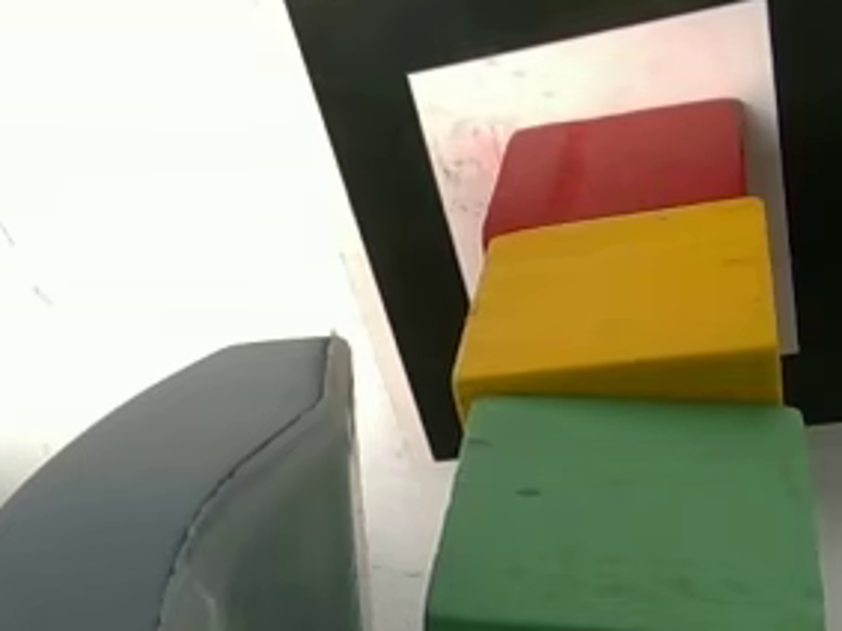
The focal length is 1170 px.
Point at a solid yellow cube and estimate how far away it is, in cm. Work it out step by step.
Location: (602, 299)
Edges: (471, 312), (771, 301)
Apparent span = √((771 - 471)² + (312 - 301)²) = 300 px
Actual span ≈ 3.7 cm
Distance from the camera = focal length × actual span / apparent span = 1170 × 3.7 / 300 = 14.4 cm
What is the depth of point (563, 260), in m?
0.16
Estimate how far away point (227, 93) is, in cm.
22.0
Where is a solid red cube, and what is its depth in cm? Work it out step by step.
Location: (650, 159)
Edges: (494, 189), (742, 142)
Apparent span = √((742 - 494)² + (189 - 142)²) = 252 px
Actual span ≈ 4.0 cm
Distance from the camera = focal length × actual span / apparent span = 1170 × 4.0 / 252 = 18.6 cm
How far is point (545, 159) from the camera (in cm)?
19.8
